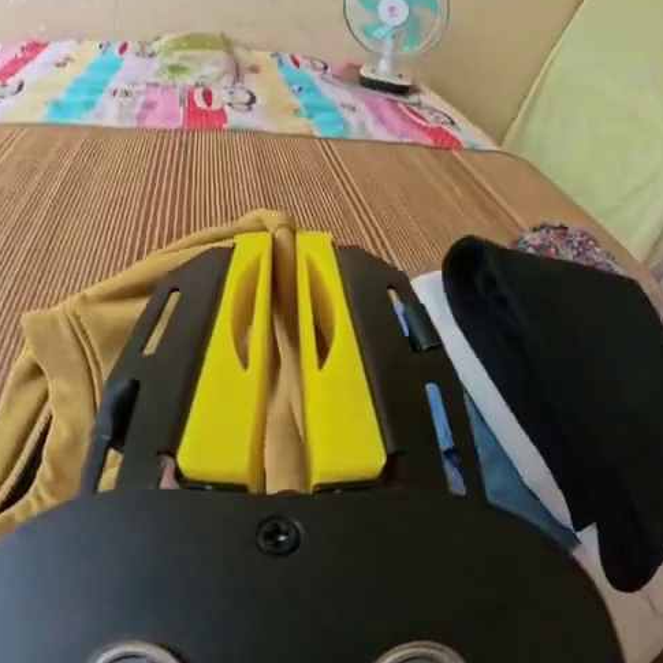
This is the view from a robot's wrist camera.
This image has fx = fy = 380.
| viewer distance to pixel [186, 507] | 53 mm. |
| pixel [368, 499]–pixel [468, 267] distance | 499 mm. |
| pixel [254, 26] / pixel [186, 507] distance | 1970 mm. |
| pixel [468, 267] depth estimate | 509 mm. |
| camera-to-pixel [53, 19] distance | 1037 mm. |
